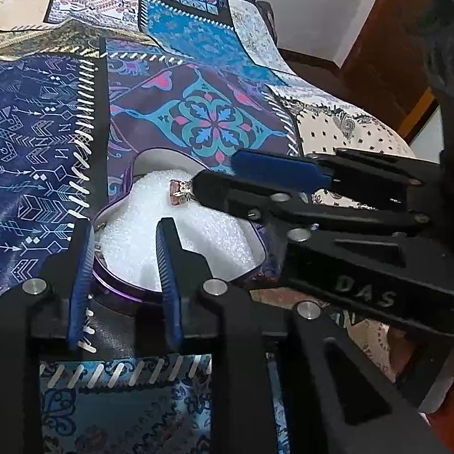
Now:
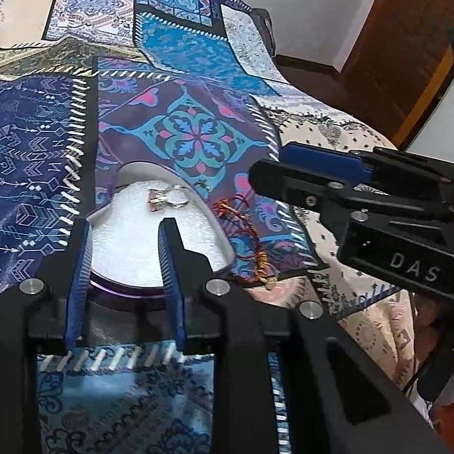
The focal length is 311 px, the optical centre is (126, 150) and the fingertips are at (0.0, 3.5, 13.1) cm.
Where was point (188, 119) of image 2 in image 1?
[205, 105]
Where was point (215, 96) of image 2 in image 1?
[230, 82]
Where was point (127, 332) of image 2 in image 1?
[145, 342]
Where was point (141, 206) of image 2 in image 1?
[160, 198]
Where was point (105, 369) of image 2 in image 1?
[124, 385]
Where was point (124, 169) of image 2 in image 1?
[143, 157]
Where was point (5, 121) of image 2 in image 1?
[5, 103]
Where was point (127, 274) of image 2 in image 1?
[146, 277]
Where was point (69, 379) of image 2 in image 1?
[82, 397]
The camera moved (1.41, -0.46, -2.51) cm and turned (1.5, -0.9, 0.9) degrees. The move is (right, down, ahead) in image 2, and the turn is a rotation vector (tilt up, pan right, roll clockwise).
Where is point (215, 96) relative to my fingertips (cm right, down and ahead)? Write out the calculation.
Match in image 1: (230, 82)
Lens distortion: too large to triangulate
Depth by eye ≈ 34.0 cm
Right of the camera ≈ 10.1 cm
Down from the camera ≈ -6.2 cm
Offset = (right, down, depth) − fingertips = (10.1, -6.2, 34.0) − (0.0, 3.5, 13.1) = (10.1, -9.7, 20.9) cm
Between the fingers? no
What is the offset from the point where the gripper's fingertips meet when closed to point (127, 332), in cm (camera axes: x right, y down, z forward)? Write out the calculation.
Match in image 1: (145, 342)
Lens distortion: too large to triangulate
Depth by eye ≈ 16.0 cm
Right of the camera ≈ 0.0 cm
Down from the camera ≈ 10.7 cm
Offset = (right, down, depth) − fingertips = (0.0, 10.7, 16.0) − (0.0, 3.5, 13.1) = (0.0, 7.2, 2.9) cm
Between the fingers? no
